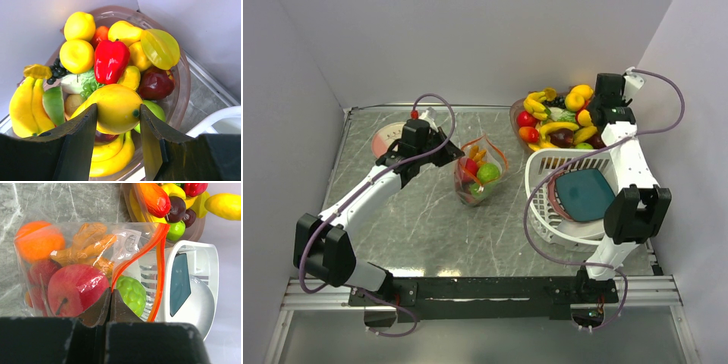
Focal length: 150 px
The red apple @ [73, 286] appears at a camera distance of 17 cm.
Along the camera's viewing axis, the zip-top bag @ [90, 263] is 19 cm out.
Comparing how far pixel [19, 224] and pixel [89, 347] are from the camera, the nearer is pixel [89, 347].
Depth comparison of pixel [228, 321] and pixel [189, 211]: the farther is pixel [228, 321].
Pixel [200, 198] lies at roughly 55 cm from the camera.
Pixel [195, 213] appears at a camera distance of 57 cm.
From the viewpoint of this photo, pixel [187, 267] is 57 cm away.
